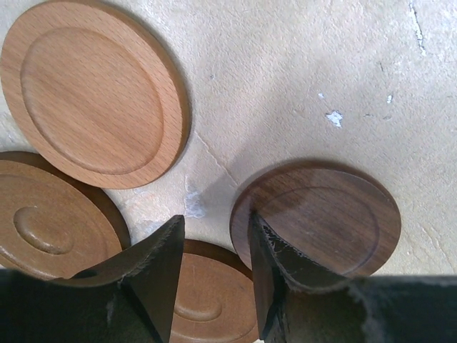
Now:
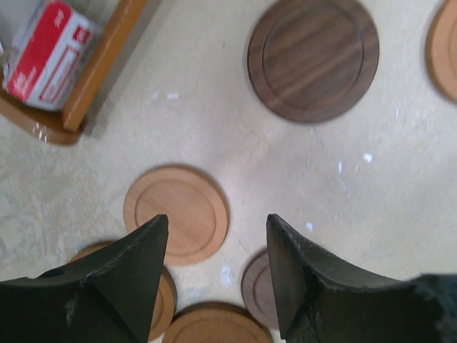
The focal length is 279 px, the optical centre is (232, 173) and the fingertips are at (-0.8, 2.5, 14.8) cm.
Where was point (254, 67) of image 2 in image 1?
out of view
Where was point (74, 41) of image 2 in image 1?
out of view
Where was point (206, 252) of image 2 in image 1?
[155, 167]
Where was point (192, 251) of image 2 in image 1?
[133, 165]
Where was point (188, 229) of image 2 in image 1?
[118, 128]
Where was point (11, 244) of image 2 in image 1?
out of view
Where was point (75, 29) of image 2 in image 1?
out of view
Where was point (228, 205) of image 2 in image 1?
[185, 80]
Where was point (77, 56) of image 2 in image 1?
out of view
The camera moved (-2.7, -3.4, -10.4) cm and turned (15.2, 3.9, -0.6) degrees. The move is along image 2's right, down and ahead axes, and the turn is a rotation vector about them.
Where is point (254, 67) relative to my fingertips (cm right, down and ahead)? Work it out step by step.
In image 1: out of view, so can't triangulate
Estimated depth ~ 19.7 cm
Right of the camera = (x - centre x) * depth / focal length = (254 - 232) * 19.7 / 279 = 1.6 cm
Down from the camera = (y - centre y) * depth / focal length = (67 - 173) * 19.7 / 279 = -7.5 cm
Offset = (right, down, depth) - fingertips = (1.6, -7.5, 19.7) - (-0.8, 2.5, 14.8) = (2.4, -10.0, 4.9) cm
Is that point where the fingertips would close? no
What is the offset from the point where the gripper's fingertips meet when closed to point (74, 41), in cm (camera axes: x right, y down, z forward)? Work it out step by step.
In image 1: out of view, so can't triangulate
Estimated depth ~ 17.4 cm
Right of the camera ~ -10.0 cm
Down from the camera ~ -8.4 cm
Offset = (right, down, depth) - fingertips = (-10.0, -8.4, 17.4) - (-0.8, 2.5, 14.8) = (-9.2, -10.9, 2.6) cm
Is that point where the fingertips would close? no
